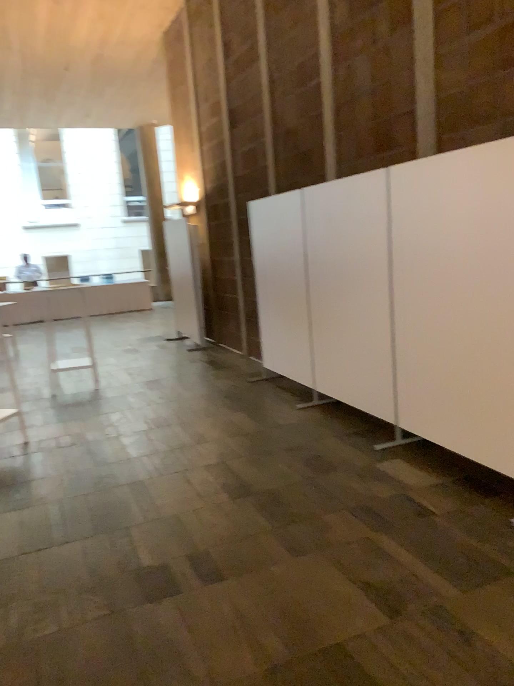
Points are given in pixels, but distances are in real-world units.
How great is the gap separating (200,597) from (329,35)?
13.9ft

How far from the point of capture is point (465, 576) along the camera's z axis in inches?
99.4

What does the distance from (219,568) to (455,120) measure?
9.42 feet

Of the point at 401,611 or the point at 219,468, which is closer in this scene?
the point at 401,611

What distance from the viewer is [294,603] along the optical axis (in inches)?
95.3

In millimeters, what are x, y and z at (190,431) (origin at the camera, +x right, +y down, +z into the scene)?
(-563, 748, 4727)

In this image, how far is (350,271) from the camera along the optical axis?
4336mm

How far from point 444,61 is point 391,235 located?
3.54ft

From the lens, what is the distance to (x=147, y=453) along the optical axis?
432 cm

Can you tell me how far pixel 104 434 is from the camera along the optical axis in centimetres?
481

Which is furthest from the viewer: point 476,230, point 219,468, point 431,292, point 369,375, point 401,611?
point 369,375

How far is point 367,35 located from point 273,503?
335cm

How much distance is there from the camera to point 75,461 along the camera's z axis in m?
4.28

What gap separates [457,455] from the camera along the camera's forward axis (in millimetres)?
3635

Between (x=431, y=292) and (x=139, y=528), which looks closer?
(x=139, y=528)

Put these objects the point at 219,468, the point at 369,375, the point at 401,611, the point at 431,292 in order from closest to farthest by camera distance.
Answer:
the point at 401,611 < the point at 431,292 < the point at 219,468 < the point at 369,375

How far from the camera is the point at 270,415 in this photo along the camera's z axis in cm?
500

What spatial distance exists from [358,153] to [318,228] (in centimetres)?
66

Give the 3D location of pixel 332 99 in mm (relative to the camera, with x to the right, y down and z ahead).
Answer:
(605, -1979, 4676)

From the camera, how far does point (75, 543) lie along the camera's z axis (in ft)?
10.1

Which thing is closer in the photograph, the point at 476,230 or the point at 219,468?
the point at 476,230

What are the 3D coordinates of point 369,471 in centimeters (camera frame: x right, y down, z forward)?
(72, 84, 367)

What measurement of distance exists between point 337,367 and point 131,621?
9.31 ft
